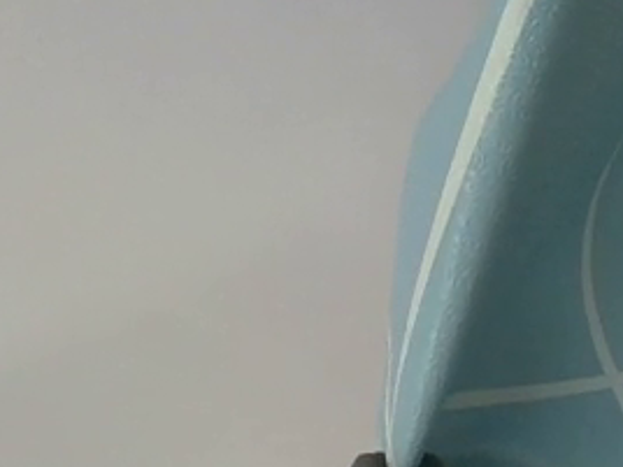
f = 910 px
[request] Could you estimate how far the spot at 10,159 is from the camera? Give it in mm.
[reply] Around 462 mm.
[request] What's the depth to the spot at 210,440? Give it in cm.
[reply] The spot at 210,440 sits about 56.3 cm away.
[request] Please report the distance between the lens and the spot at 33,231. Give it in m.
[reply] Somewhere near 0.479 m.
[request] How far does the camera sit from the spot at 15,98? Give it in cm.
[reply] I'd say 45.2 cm.
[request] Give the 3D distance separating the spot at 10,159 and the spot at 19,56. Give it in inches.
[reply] Estimated: 1.9 in.
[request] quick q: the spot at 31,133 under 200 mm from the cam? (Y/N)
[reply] N.
